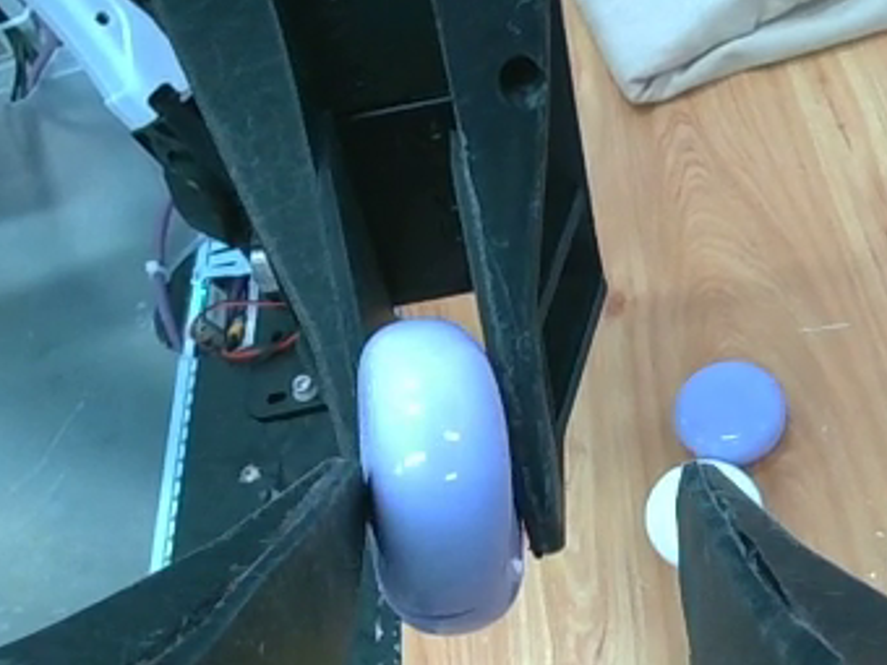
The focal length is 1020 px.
Q1. narrower than 40 mm, the case near column 442, row 473?
(a) No
(b) Yes
A1. b

Q2. Determine the length of the case near column 442, row 473.
(a) 48 mm
(b) 94 mm
(c) 12 mm
(d) 25 mm
A2. a

